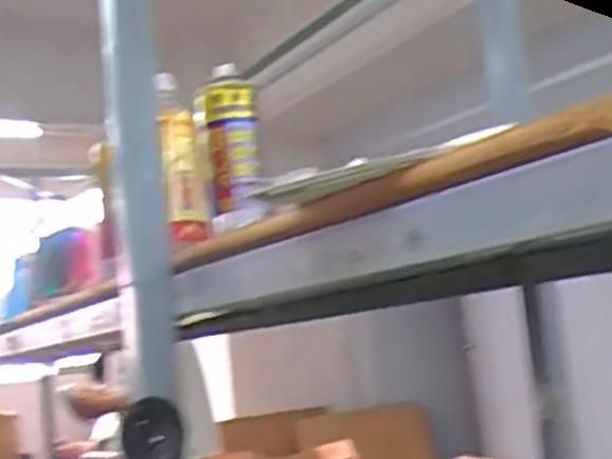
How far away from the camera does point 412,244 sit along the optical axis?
14.56 inches

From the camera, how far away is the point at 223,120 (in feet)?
2.680

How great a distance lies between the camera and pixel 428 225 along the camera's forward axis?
1.188ft

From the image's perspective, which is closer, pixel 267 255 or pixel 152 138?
pixel 267 255

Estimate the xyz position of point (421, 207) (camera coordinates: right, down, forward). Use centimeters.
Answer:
(5.3, -1.0, 36.5)

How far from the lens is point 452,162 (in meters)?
0.347

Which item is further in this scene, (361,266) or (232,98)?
(232,98)

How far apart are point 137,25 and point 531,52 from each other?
1.503ft

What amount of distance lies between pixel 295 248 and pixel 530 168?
17.2 cm

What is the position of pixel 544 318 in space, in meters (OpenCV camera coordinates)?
(0.245, 0.092, 0.818)

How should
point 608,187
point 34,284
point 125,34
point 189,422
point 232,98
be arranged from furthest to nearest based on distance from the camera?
point 189,422 > point 34,284 > point 232,98 > point 125,34 > point 608,187

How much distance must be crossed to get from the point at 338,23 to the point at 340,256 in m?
1.101

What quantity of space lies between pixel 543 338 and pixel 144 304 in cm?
43.5

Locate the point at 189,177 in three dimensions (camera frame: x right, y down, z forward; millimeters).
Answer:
(-106, -47, 715)

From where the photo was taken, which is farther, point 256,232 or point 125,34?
point 125,34

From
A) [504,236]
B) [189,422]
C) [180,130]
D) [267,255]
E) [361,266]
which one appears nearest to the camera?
[504,236]

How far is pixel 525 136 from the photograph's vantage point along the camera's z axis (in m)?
0.319

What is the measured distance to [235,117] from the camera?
0.827 metres

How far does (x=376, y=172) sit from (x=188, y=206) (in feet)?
1.160

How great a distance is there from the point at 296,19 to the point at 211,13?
1.023 feet

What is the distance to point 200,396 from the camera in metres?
2.816

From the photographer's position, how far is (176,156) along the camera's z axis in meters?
0.720

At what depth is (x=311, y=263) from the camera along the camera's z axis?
1.451 ft
